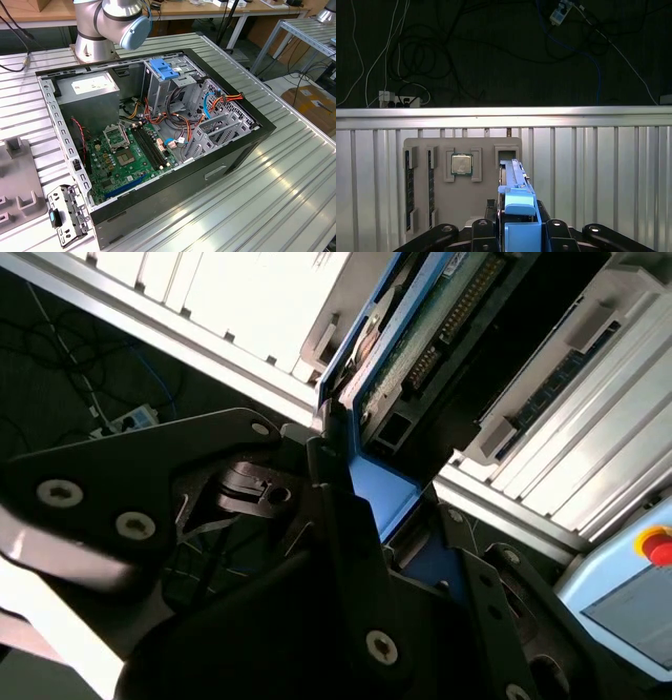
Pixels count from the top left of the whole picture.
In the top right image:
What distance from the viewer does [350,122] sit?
0.368m

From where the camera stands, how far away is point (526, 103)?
122.8 centimetres

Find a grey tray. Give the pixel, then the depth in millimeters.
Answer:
(441, 205), 366 millimeters

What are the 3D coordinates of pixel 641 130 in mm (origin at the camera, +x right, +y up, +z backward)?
(261, -3, -389)

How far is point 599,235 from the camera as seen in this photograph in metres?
0.101

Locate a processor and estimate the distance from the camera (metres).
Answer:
(461, 164), 0.355 metres

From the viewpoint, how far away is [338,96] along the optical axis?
1.192m

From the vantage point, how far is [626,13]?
1.231 m

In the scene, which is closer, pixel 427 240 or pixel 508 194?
pixel 427 240

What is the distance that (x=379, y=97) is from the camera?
1152 millimetres

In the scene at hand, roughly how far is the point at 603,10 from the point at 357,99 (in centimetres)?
154.2

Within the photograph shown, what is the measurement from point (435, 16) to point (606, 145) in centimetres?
121.4

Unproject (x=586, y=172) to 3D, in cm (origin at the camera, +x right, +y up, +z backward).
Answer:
(15.4, -8.2, -38.6)

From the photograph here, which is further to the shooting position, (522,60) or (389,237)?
(522,60)

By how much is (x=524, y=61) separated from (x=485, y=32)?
284mm

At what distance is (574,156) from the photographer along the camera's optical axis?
0.385 m

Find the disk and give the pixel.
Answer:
[514,176]

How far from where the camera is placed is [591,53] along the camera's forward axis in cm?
123.4

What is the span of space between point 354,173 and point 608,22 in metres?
1.433

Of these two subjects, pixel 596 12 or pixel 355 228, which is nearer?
pixel 355 228
